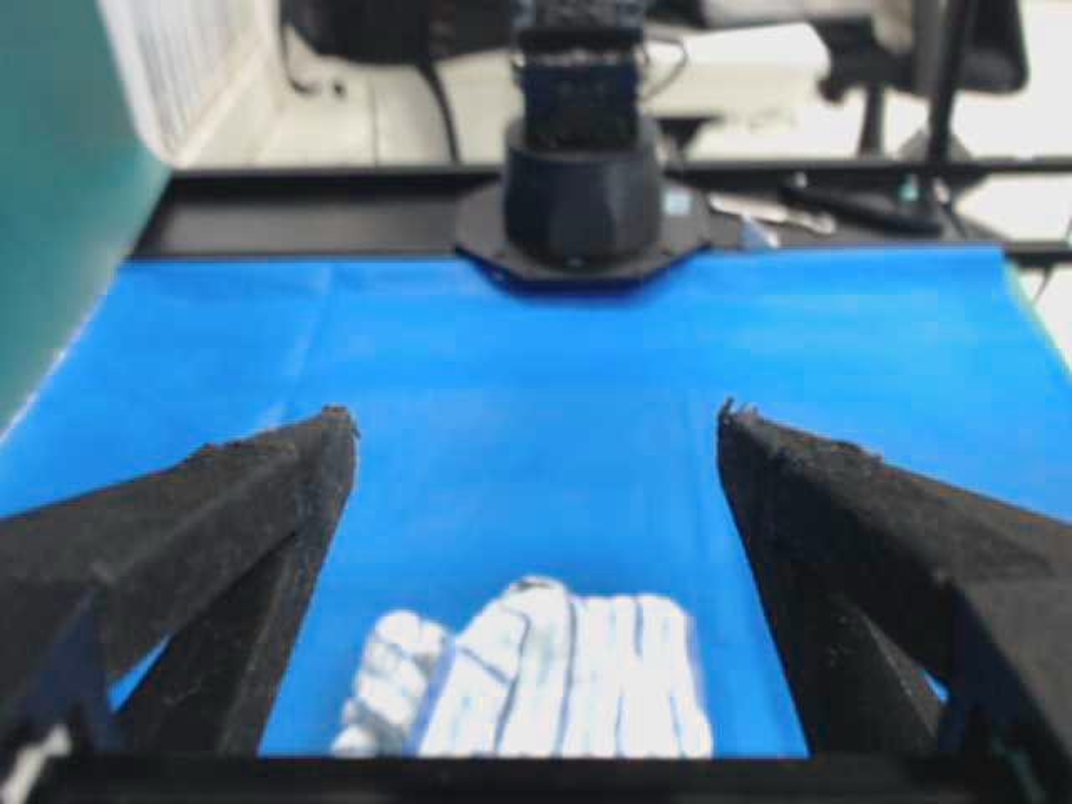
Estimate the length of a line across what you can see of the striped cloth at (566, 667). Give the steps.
Real size ≈ 14.8 cm
Edges: (361, 667), (699, 668)
Size in the image = √((699 - 361)² + (668 - 667)²) = 338 px
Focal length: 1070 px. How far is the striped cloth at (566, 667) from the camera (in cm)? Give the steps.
Distance from the camera = focal length · real size / size in the image = 1070 · 14.8 / 338 = 46.9 cm
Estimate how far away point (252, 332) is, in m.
0.771
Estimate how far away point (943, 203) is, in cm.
91.9
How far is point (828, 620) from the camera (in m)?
0.134
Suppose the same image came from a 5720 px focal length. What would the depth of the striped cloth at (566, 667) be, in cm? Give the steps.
Distance from the camera = focal length · real size / size in the image = 5720 · 14.8 / 338 = 250.5 cm
